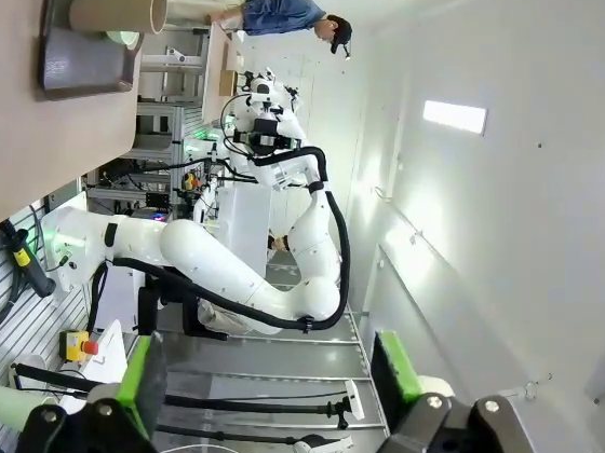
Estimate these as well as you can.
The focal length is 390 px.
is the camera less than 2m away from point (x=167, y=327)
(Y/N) N
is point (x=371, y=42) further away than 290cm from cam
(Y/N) Y
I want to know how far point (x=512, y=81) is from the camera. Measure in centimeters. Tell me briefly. Point (x=512, y=81) sits 235.1cm from the camera.
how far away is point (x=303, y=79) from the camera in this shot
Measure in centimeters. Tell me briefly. In camera coordinates, point (x=303, y=79) has a depth of 514.3cm.
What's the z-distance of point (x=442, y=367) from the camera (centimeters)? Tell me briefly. The distance between the lens and point (x=442, y=367) is 286.0cm.
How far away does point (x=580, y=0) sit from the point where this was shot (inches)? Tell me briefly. Seen from the camera, point (x=580, y=0) lies at a depth of 61.5in.
